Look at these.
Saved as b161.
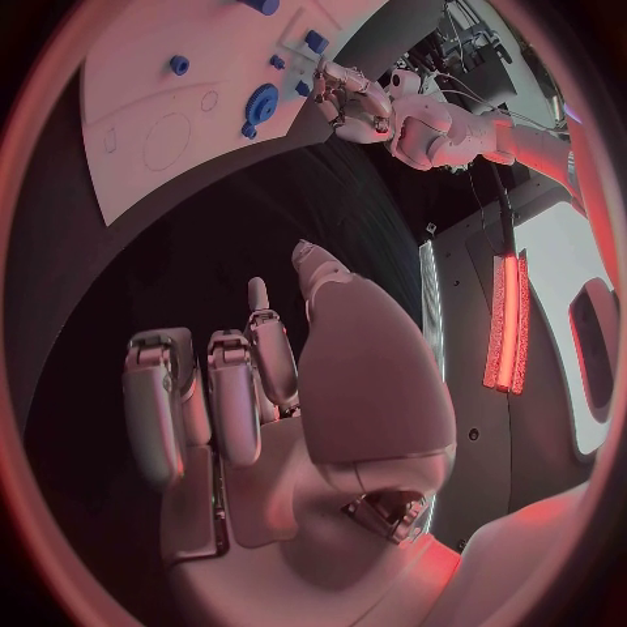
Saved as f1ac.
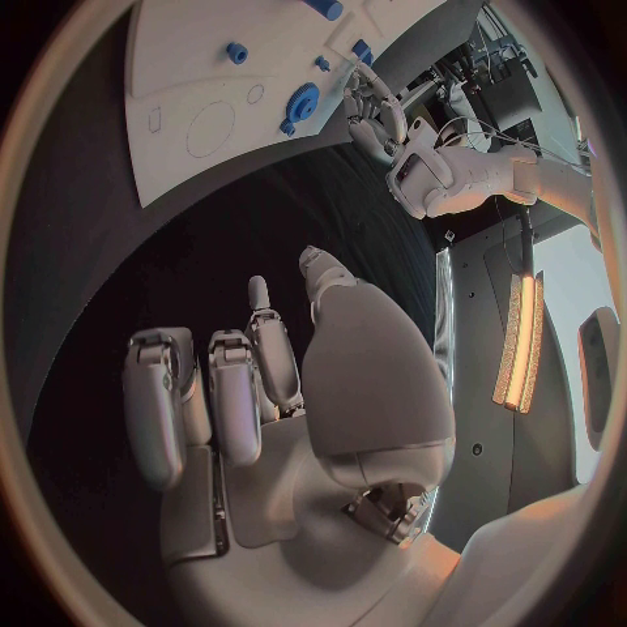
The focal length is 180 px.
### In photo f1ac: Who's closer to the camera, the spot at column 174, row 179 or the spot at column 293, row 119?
The spot at column 174, row 179 sits closer.

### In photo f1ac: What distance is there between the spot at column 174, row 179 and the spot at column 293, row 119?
About 0.191 m, straight-line.

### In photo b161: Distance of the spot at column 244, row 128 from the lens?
Roughly 0.217 m.

